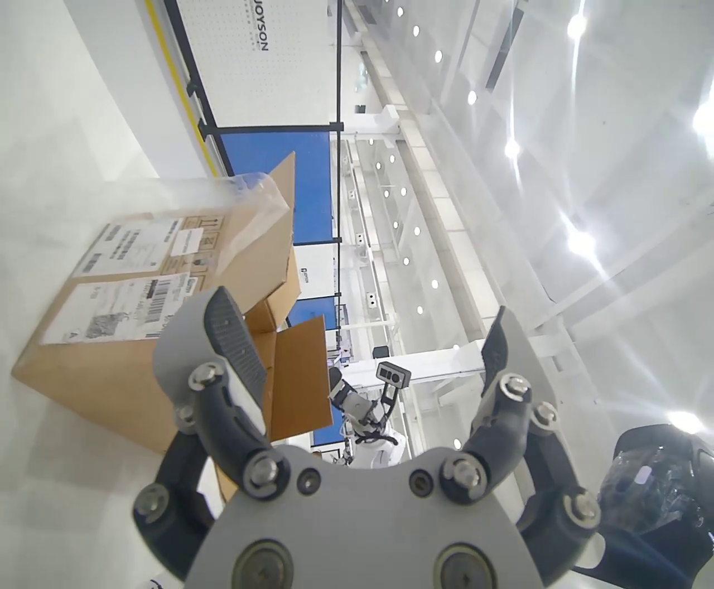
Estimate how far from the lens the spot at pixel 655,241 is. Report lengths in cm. 298.3
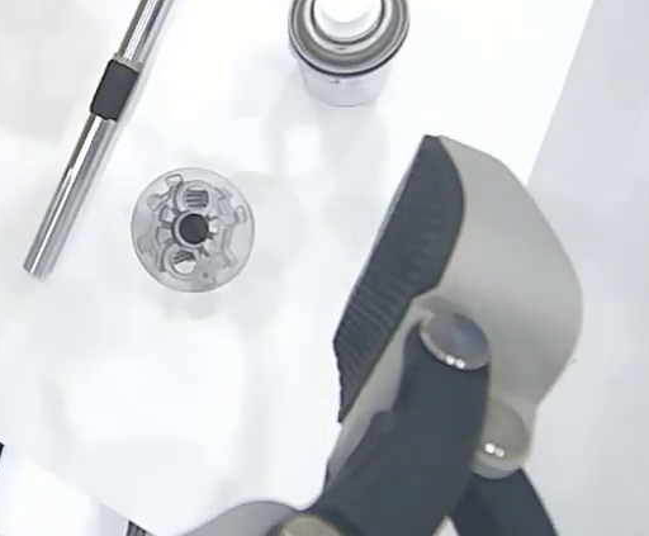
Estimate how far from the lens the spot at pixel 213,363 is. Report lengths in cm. 35.3
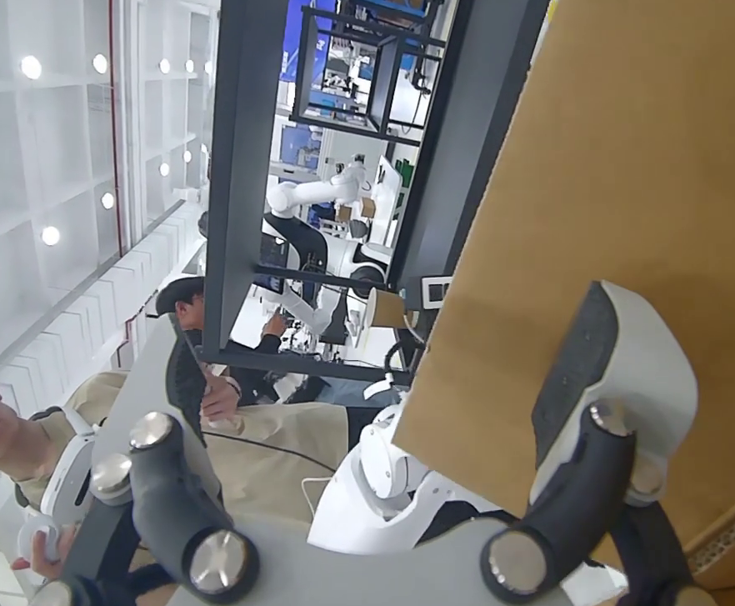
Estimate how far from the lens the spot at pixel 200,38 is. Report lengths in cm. 481.0
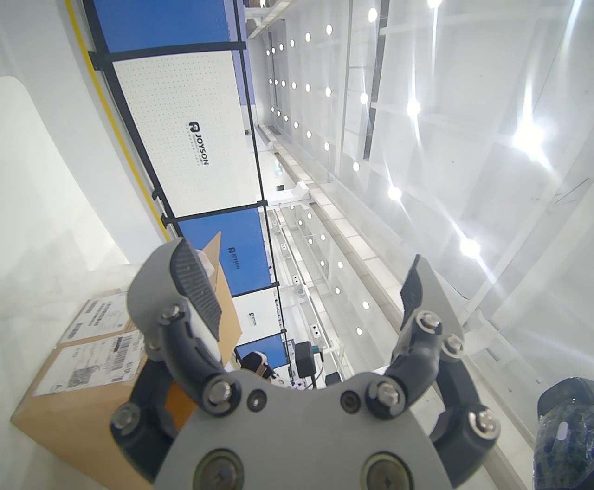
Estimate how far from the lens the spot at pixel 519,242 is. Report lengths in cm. 345.0
